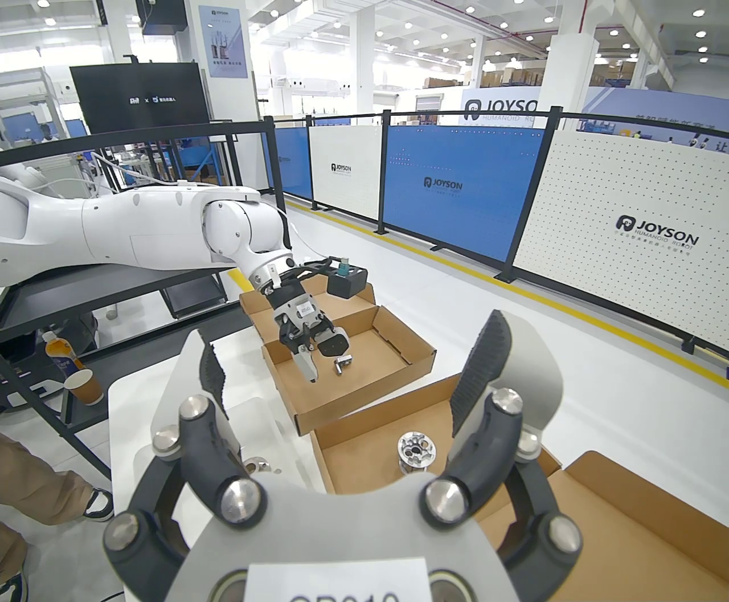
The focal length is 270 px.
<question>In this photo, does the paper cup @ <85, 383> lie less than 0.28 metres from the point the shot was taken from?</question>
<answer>no</answer>
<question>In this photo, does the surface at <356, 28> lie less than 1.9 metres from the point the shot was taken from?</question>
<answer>no</answer>
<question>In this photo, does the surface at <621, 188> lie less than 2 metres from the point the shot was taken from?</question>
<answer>yes</answer>
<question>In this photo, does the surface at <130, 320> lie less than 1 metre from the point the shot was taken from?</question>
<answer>no</answer>
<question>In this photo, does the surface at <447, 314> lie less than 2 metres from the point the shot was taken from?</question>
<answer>yes</answer>
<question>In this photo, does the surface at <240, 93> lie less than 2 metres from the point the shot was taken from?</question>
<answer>no</answer>
